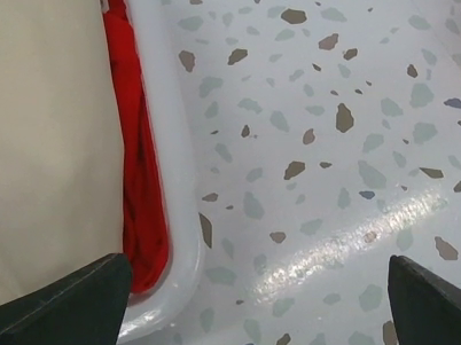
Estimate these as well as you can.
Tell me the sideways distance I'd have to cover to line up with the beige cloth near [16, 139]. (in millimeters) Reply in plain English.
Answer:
The arm's lateral step to align the jaws with the beige cloth is 106 millimeters to the left.
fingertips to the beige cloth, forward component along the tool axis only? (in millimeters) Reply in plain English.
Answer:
Looking down the gripper's axis, the fingertips are behind the beige cloth by 64 millimeters.
